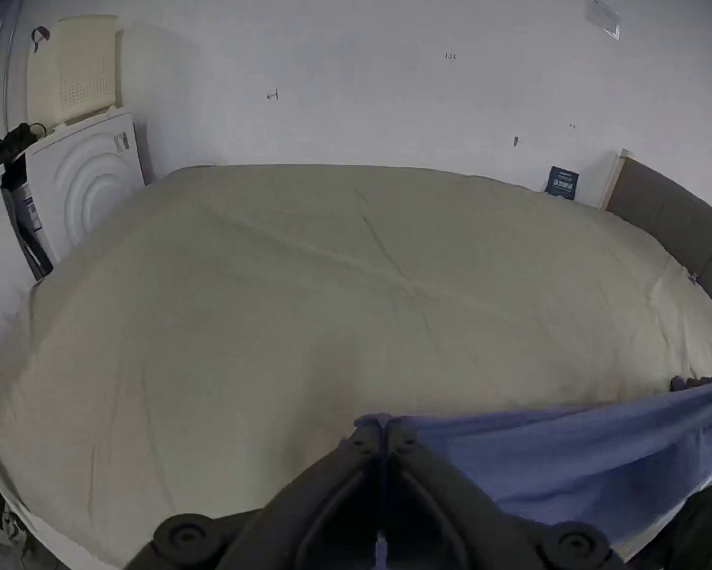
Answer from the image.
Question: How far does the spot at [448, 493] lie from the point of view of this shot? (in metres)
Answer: about 0.058 m

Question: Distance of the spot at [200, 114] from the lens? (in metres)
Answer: about 0.907 m

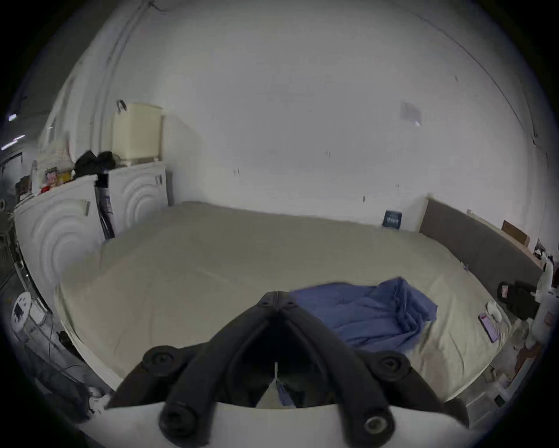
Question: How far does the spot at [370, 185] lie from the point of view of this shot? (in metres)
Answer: about 1.095 m

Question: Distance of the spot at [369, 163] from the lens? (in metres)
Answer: about 1.037 m

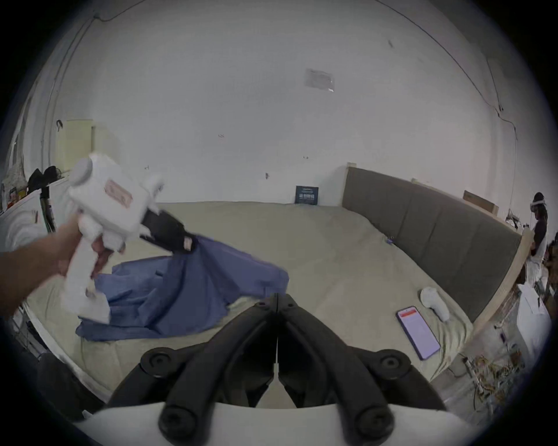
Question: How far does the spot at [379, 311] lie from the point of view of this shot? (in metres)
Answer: about 0.335 m

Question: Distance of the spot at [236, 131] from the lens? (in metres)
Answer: about 0.998 m

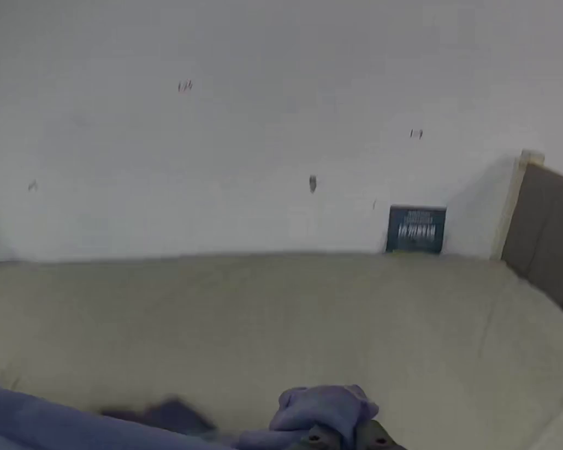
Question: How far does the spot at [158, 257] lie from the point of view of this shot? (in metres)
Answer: about 0.933 m

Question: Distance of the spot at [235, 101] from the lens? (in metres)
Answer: about 0.782 m

